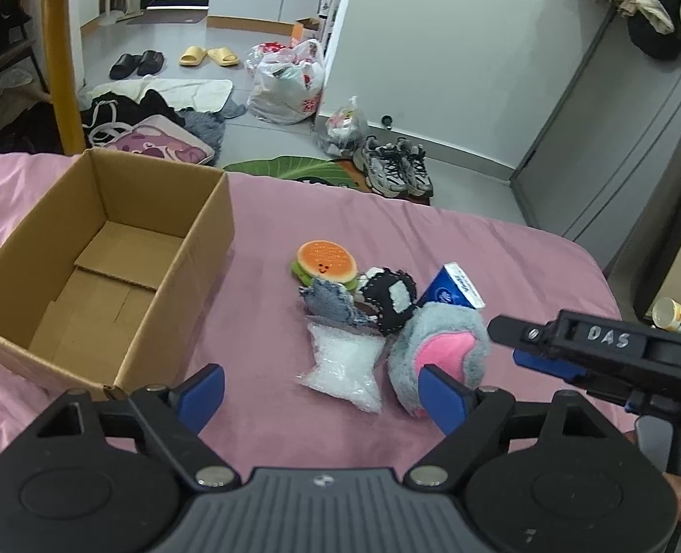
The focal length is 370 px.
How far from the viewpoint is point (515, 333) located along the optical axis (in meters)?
0.18

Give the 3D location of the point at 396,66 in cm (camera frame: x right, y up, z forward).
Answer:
(20.4, 73.9, 112.2)

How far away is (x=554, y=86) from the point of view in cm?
110.7

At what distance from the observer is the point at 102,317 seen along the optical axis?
0.873 ft

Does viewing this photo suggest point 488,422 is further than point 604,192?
No

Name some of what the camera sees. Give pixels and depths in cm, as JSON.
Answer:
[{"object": "pink bedsheet", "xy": [498, 250], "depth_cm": 43.9}, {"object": "empty cardboard box", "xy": [209, 260], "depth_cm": 26.9}, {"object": "burger plush", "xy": [326, 262], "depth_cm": 33.5}, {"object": "black patched pouch", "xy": [390, 299], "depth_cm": 30.9}, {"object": "blue tissue pack", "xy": [454, 289], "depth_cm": 30.8}, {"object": "denim scrap", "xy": [331, 301], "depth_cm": 28.9}]

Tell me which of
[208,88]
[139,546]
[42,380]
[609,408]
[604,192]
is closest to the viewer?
[139,546]

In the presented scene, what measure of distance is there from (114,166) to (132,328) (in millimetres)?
148

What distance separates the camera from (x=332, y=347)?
0.29 metres

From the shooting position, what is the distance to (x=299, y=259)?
335 mm

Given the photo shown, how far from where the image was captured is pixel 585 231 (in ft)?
3.43

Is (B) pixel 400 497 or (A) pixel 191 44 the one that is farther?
(A) pixel 191 44

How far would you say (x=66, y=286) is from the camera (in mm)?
272

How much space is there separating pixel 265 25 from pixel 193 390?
247.9 centimetres

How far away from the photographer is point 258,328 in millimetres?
307

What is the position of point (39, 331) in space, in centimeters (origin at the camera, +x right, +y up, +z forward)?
(-26.3, -4.8, 23.6)

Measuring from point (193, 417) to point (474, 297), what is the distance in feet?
0.85

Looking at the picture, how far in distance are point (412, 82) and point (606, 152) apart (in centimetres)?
73.6
